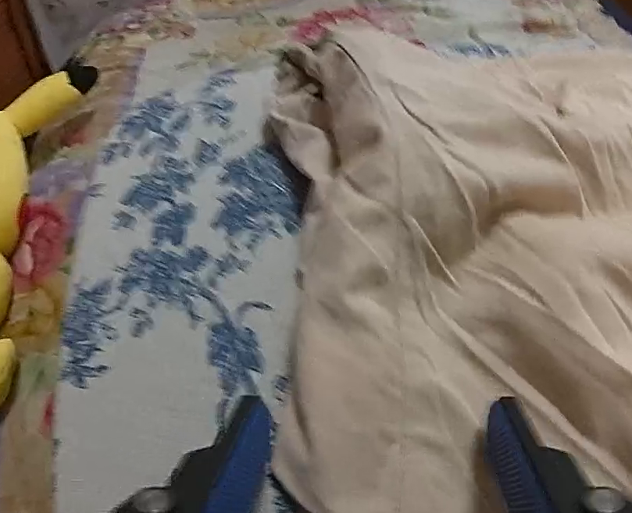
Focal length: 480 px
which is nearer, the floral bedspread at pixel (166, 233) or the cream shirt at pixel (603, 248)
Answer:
The cream shirt is the nearer one.
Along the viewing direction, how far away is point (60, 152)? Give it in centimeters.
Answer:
I'd estimate 59.8 centimeters.
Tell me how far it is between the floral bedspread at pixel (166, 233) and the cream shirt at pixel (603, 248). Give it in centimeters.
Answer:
Around 16.3 centimeters.
